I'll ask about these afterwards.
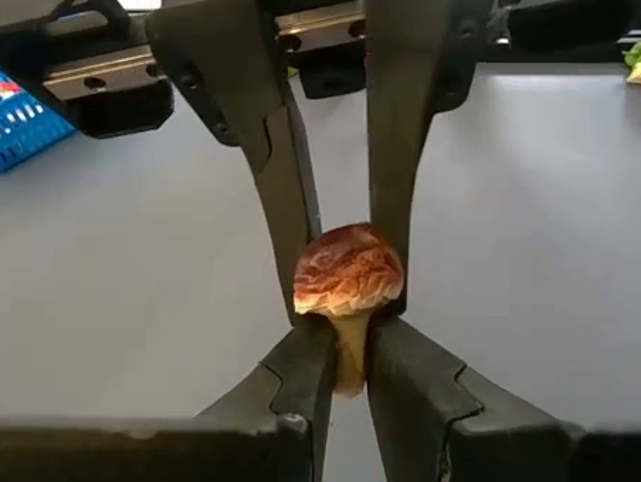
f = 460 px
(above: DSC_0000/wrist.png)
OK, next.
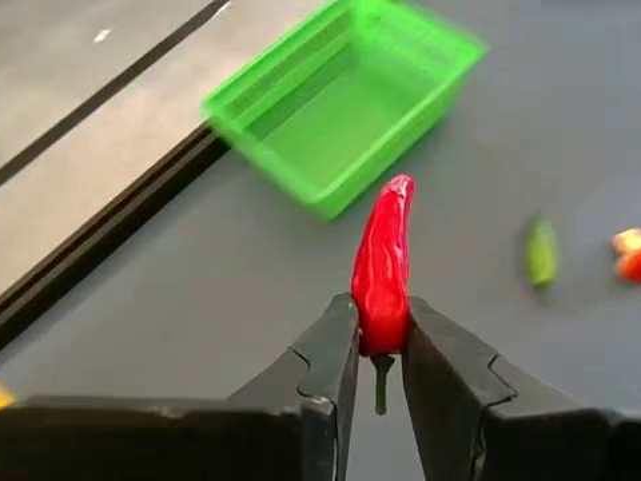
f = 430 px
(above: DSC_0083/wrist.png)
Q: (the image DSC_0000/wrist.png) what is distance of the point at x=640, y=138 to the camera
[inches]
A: Around 14.3 inches.
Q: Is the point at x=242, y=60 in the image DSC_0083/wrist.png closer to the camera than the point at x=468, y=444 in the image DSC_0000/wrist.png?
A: No.
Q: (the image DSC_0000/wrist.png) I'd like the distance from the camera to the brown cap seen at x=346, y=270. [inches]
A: Around 3.5 inches.
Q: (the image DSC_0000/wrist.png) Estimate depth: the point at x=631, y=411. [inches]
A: Around 9.5 inches.
